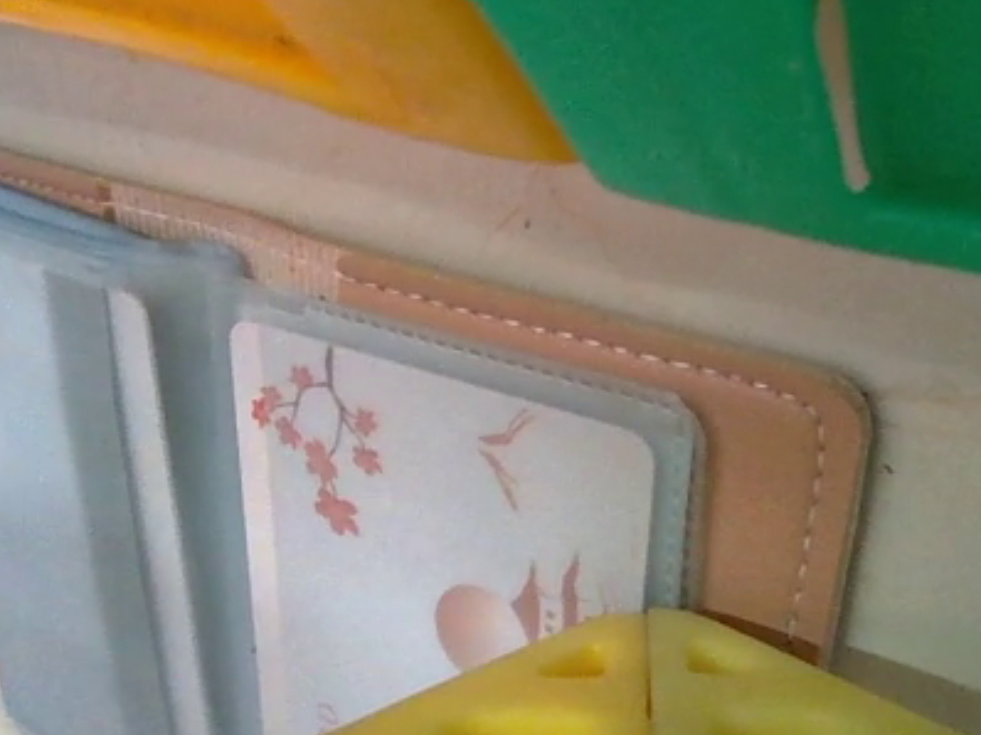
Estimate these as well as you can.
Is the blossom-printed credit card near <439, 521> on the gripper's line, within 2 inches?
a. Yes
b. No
a.
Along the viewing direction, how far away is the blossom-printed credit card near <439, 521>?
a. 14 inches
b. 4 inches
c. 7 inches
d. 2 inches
b.
